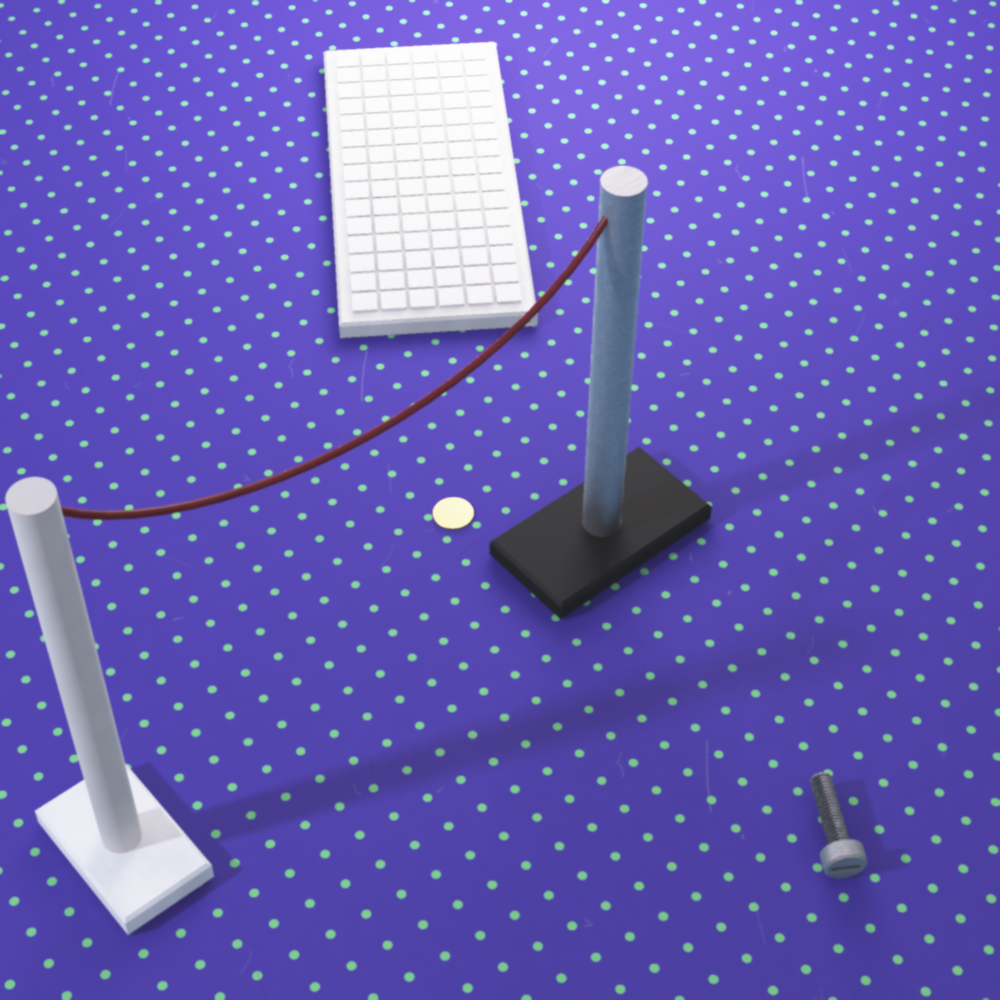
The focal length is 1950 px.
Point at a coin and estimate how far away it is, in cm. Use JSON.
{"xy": [453, 513], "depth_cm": 117.8}
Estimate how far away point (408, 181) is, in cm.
136.1
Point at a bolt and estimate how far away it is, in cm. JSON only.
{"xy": [839, 846], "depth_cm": 100.2}
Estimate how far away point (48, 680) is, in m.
1.097
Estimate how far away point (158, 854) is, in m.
1.006
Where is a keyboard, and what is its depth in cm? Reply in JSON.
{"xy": [424, 192], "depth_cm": 135.8}
